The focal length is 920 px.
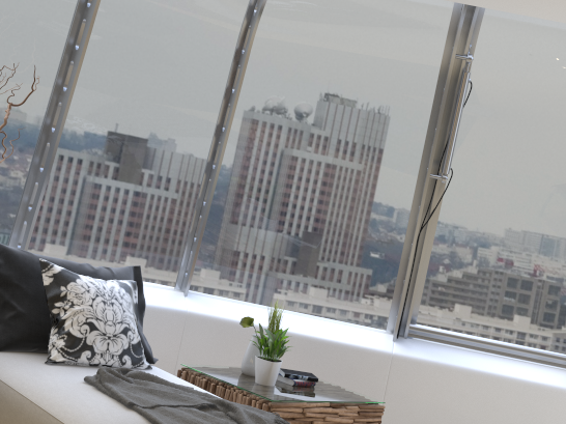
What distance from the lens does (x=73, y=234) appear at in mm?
6915

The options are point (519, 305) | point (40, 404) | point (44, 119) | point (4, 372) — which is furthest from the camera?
point (519, 305)

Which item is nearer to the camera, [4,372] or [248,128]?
[4,372]

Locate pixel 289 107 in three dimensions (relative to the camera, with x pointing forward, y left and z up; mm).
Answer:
(6912, -53, 786)

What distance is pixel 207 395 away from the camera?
4443mm

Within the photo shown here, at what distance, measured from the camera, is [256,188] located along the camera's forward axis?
23.3 ft

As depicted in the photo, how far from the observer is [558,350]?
23.1ft

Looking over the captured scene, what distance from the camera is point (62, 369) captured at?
4675 millimetres

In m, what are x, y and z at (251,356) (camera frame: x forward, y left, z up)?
(5.76, 0.19, -0.90)

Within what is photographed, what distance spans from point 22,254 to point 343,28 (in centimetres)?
286

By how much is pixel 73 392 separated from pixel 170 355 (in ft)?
8.59

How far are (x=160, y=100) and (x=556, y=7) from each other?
2972 millimetres

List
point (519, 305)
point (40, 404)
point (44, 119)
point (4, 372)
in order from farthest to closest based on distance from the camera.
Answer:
1. point (519, 305)
2. point (44, 119)
3. point (4, 372)
4. point (40, 404)

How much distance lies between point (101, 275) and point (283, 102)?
7.23 feet

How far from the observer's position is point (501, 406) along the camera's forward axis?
21.6ft

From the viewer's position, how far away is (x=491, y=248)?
272 inches

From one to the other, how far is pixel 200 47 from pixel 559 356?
3.54 meters

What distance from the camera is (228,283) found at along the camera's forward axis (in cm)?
732

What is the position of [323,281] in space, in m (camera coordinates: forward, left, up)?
(7.20, -0.32, -0.54)

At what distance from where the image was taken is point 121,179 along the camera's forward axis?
6.90 meters

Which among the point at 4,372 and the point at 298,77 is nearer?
the point at 4,372

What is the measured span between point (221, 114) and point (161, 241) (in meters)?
1.09
